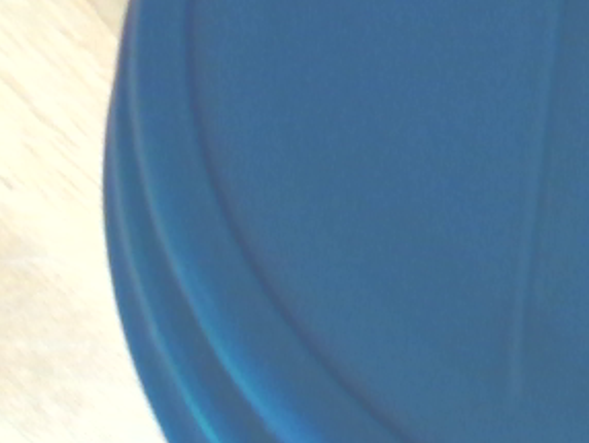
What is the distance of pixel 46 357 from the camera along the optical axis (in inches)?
14.94

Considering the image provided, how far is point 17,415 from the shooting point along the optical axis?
1.275ft

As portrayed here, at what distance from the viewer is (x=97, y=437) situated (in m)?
0.391

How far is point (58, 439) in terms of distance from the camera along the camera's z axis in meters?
0.392

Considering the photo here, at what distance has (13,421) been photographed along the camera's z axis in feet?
1.279
